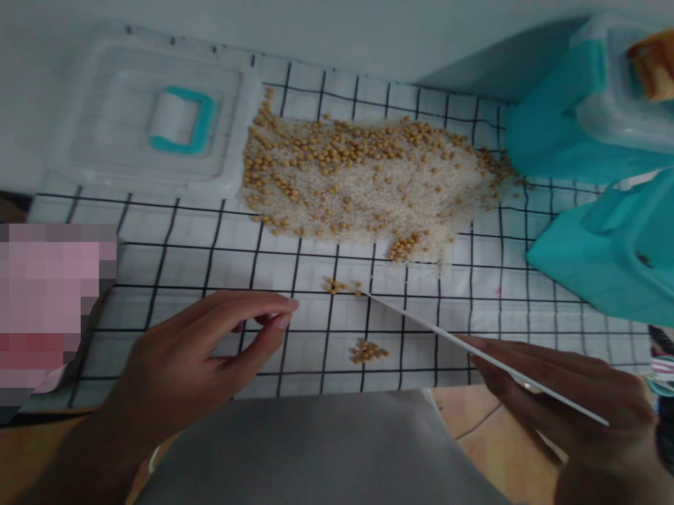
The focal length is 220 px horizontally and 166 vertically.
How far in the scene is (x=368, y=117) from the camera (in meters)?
0.25

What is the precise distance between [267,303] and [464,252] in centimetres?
21.1

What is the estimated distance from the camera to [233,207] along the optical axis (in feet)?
0.75

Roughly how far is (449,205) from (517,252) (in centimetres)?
11.3

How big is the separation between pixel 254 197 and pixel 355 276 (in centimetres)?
14.0

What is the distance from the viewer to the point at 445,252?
0.764 feet

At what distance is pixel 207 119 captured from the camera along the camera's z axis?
23.2 cm

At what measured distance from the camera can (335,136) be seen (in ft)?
0.72

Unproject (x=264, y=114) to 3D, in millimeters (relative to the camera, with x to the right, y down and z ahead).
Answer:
(-70, -184, 236)

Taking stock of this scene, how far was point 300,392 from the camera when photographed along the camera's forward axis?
20.5 centimetres

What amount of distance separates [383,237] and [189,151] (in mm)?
209

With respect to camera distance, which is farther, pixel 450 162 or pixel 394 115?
pixel 394 115

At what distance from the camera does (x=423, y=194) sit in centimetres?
22.5

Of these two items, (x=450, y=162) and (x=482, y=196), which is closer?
(x=450, y=162)

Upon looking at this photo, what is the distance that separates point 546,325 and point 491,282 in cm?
9.6

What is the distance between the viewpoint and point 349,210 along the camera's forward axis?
0.22 meters

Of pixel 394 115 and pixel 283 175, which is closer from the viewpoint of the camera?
pixel 283 175

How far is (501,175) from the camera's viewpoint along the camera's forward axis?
0.24 meters

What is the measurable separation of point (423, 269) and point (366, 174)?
141 mm

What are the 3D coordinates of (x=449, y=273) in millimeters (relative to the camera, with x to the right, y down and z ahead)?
(124, 30, 230)

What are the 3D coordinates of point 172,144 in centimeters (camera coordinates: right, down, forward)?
(-14.7, -13.0, 22.4)
